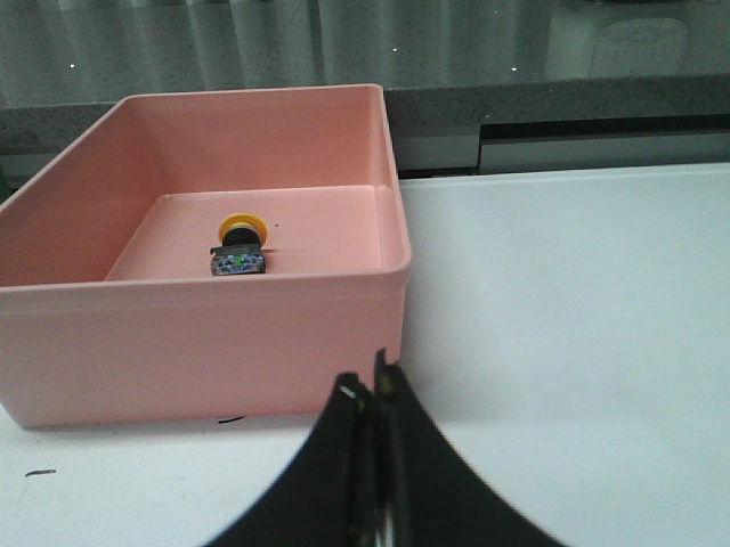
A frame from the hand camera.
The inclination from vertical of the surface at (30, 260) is 4°.
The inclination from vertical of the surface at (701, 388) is 90°.
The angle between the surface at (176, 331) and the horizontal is 87°.
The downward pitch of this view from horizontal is 34°.
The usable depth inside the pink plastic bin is 9.9 cm.
